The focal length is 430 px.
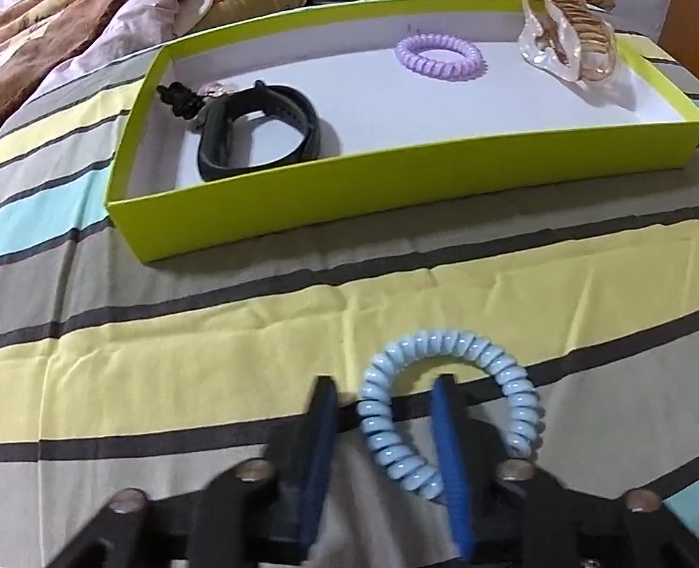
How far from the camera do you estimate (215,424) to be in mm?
126

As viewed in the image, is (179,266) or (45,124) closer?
(179,266)

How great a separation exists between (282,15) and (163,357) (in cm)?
20.7

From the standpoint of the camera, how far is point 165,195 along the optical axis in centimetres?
13.6

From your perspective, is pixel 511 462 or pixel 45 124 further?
pixel 45 124

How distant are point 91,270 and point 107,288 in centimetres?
1.6

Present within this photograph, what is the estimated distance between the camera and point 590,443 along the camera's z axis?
11.1 cm

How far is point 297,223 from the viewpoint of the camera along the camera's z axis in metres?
0.163

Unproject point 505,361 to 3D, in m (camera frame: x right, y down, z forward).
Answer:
(0.047, 0.024, 0.124)

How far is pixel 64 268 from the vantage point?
0.167 metres

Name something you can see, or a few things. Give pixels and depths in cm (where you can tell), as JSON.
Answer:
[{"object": "pale blue coil hair tie", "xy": [521, 408]}, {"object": "lime green tray", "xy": [389, 190], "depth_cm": 15.6}, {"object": "soft striped bedsheet", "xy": [179, 356], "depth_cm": 14.0}]

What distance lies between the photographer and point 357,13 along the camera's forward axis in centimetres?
22.9

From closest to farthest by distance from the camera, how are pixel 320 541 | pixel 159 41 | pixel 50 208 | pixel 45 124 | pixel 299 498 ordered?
pixel 299 498 < pixel 320 541 < pixel 50 208 < pixel 45 124 < pixel 159 41

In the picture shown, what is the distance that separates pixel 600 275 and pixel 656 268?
0.099 feet

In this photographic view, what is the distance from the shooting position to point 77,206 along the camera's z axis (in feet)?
0.622

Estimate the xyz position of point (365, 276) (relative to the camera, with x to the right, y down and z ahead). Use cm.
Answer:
(0.6, -0.3, 15.2)

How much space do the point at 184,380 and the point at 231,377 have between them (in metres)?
0.017

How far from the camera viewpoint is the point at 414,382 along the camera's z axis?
0.129 metres
